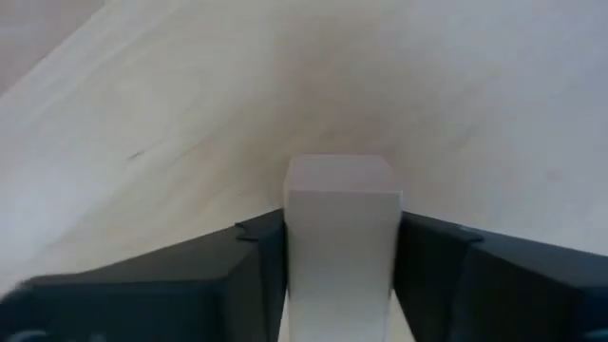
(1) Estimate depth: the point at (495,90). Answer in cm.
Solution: around 11.4 cm
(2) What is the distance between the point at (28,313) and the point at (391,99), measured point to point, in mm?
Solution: around 111 mm
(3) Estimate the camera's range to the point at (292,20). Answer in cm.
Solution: around 10.7 cm
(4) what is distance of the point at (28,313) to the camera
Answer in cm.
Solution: around 3.7 cm
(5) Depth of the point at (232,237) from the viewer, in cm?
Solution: around 6.8 cm
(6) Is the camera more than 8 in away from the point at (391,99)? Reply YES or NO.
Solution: NO
